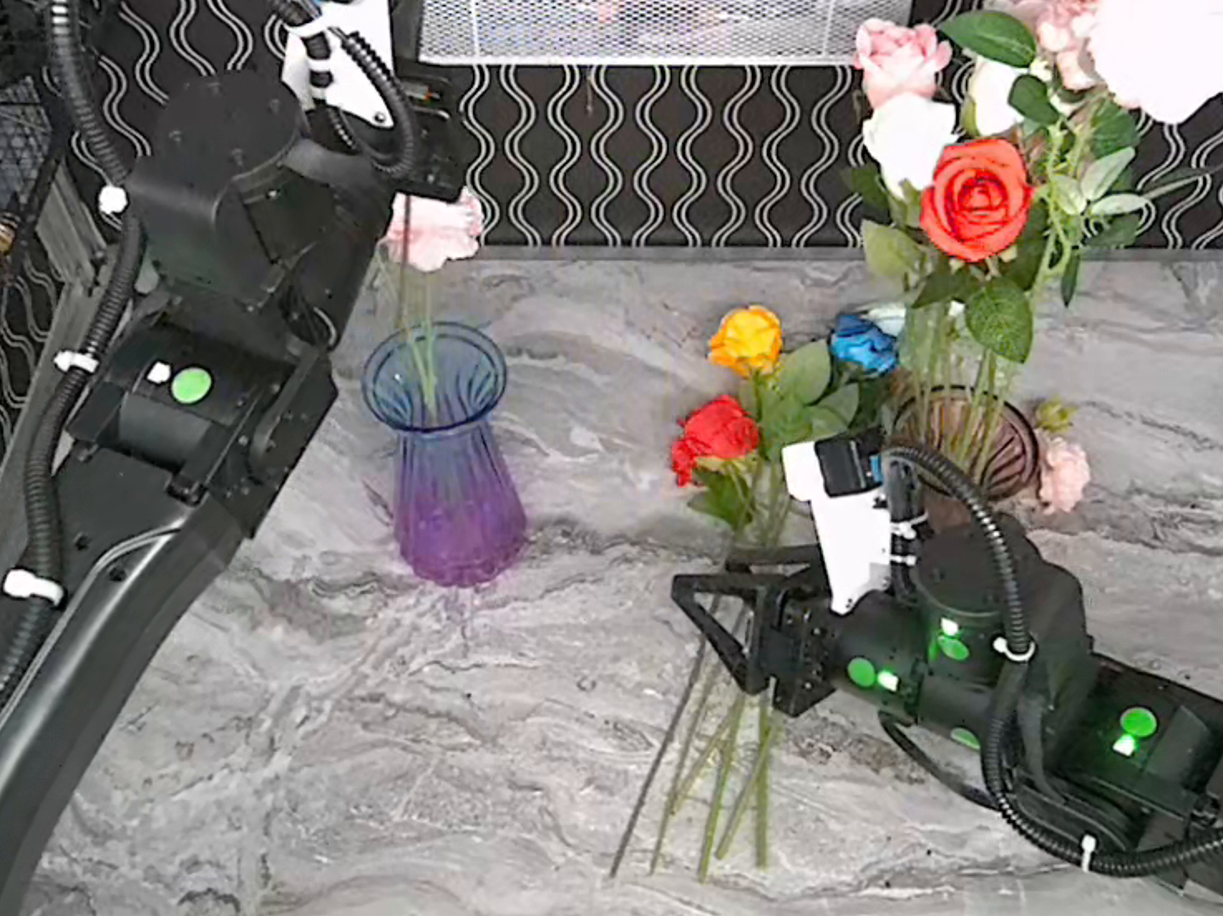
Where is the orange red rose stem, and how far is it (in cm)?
(978, 196), 63.6 cm
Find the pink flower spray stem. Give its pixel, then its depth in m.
(1001, 148), 0.635 m
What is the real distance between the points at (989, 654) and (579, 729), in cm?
44.8
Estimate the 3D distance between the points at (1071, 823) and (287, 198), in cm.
43.0
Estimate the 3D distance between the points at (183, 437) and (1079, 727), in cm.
42.3
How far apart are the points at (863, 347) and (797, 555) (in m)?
0.375
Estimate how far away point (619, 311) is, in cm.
117.7
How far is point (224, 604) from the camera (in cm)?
98.7
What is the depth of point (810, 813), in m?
0.881
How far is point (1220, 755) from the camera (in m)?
0.540
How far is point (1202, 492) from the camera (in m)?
1.054
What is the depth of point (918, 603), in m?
0.556
